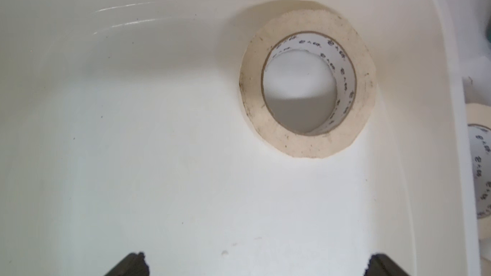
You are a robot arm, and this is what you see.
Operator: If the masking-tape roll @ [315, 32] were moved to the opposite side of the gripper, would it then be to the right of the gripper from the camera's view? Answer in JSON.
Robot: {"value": "no"}
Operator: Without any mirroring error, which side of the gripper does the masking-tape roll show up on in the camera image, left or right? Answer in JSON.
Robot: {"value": "right"}
